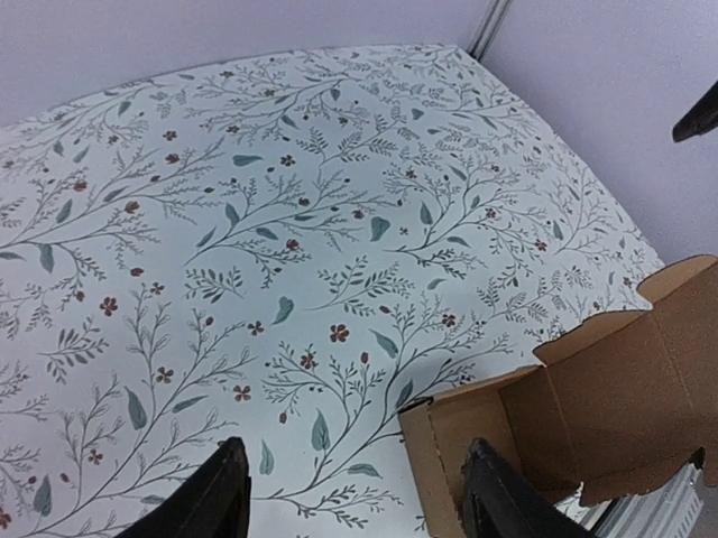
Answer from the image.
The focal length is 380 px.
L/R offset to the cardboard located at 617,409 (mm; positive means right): 185
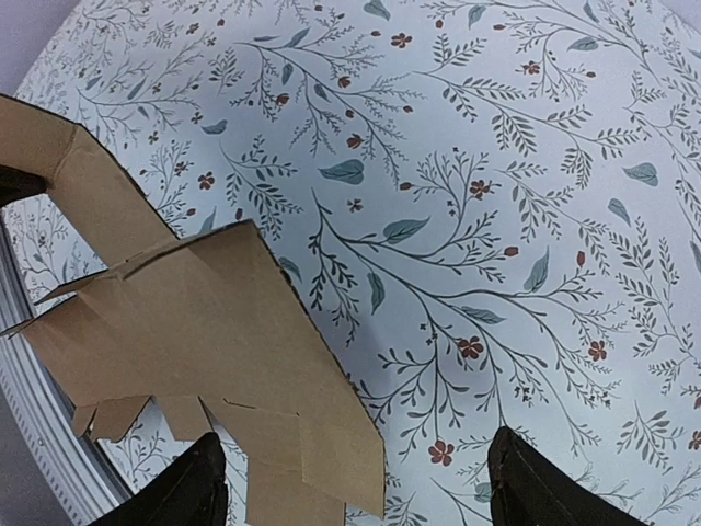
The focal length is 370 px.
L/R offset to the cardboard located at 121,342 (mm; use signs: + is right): -171
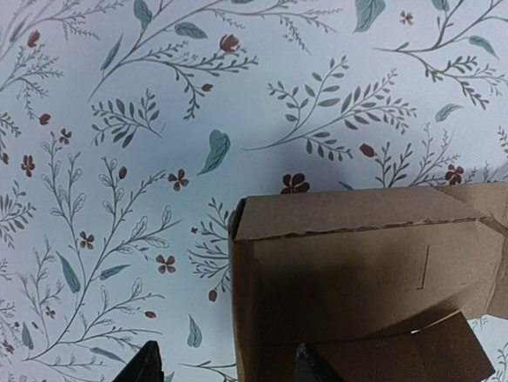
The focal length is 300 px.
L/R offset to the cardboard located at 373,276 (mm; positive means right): 82
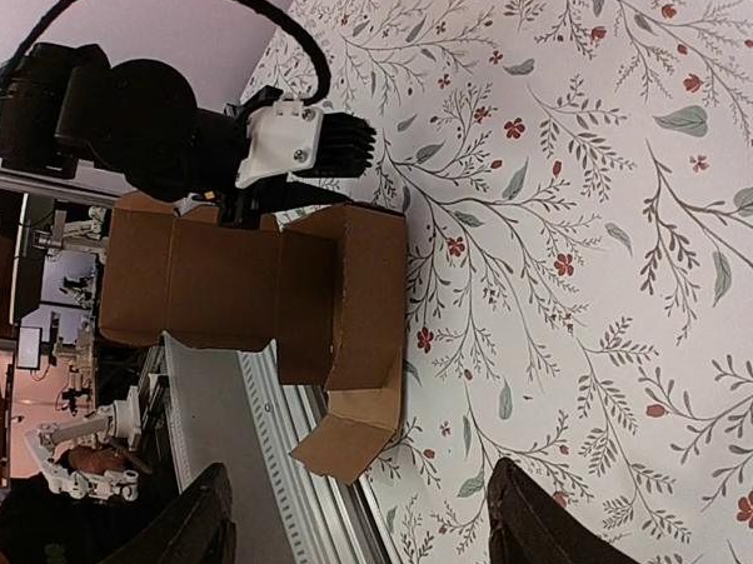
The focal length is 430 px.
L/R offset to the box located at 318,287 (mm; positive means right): -33
